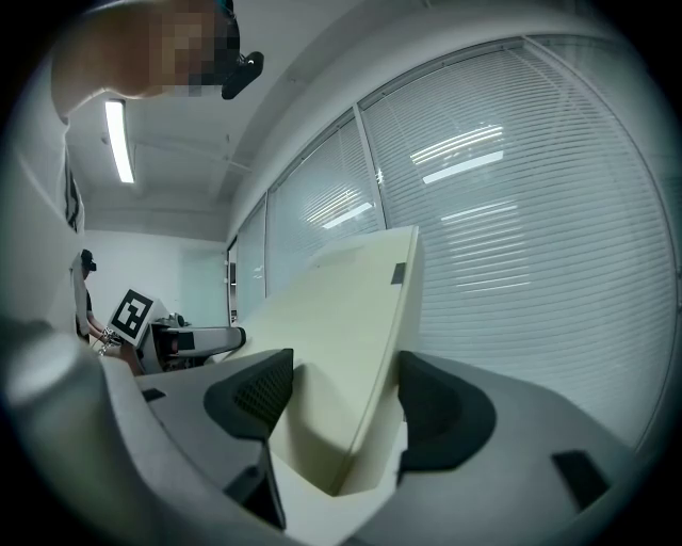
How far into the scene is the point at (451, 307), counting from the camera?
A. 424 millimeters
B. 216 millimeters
A
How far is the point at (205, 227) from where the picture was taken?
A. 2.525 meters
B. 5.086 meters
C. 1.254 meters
A
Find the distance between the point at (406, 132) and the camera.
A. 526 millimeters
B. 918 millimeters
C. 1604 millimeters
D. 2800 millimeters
A
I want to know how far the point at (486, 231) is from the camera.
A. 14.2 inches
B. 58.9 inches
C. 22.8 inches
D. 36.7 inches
A
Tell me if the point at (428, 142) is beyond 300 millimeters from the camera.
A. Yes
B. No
A
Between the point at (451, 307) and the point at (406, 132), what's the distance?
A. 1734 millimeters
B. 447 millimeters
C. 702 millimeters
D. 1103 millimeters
C
